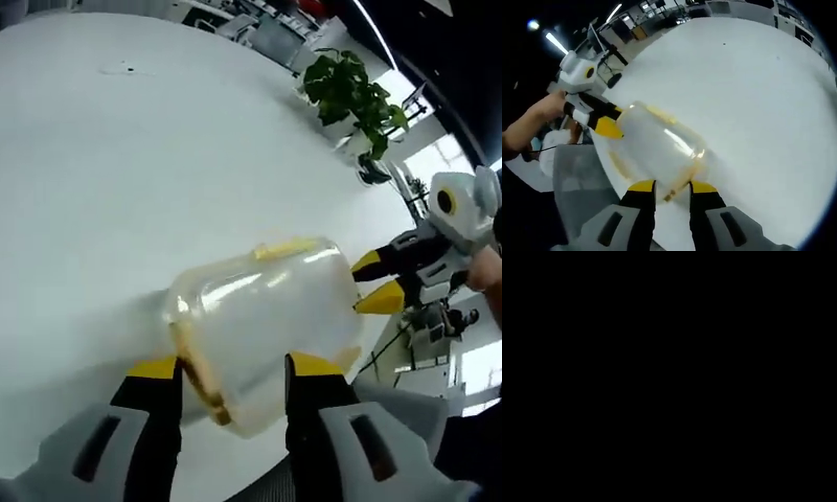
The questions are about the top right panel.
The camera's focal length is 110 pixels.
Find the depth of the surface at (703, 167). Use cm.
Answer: 18.0 cm
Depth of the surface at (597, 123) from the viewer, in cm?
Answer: 15.1 cm
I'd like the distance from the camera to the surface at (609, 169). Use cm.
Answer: 27.1 cm
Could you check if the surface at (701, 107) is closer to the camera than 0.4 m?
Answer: yes
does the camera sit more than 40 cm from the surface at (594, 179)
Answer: no
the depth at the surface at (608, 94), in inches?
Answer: 18.7 in
